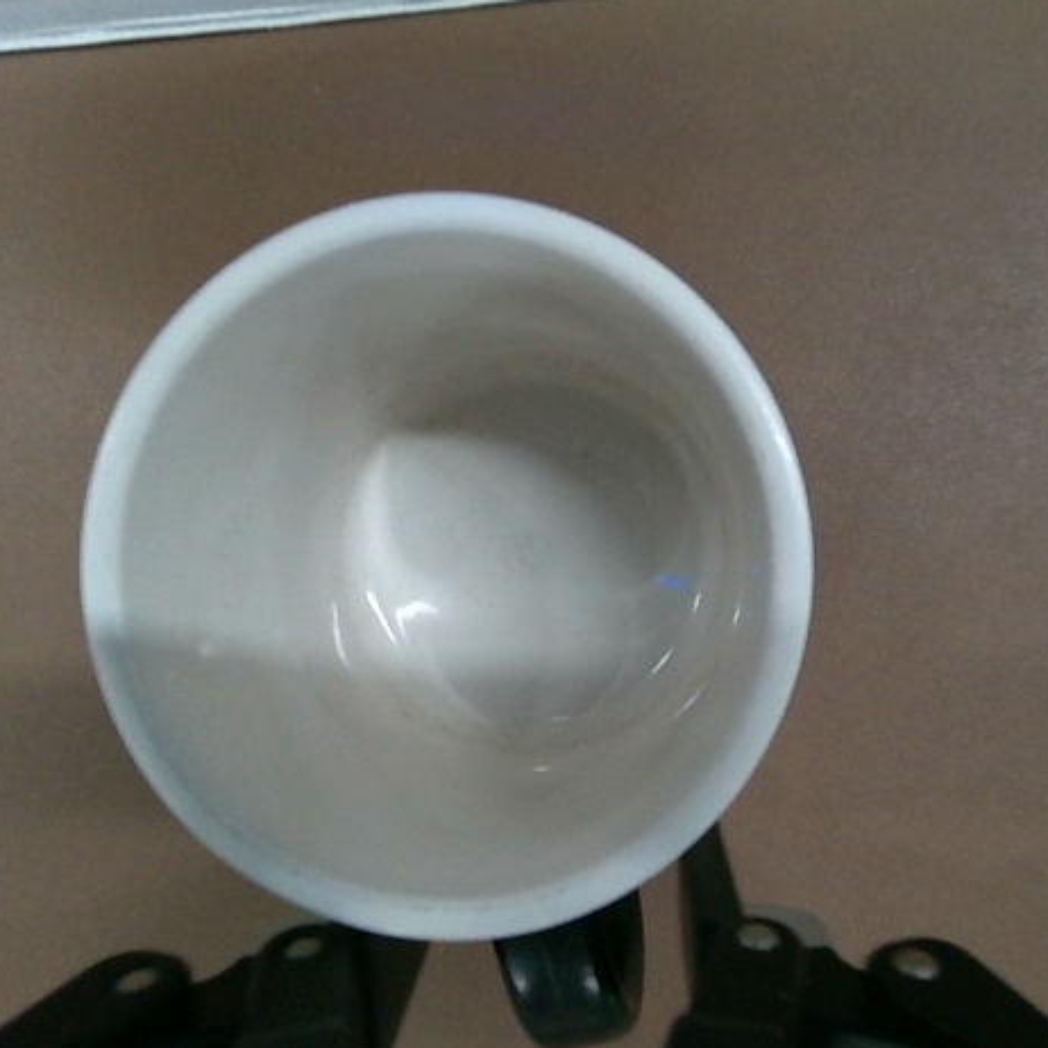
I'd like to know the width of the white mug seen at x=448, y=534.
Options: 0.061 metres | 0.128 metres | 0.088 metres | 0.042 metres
0.088 metres
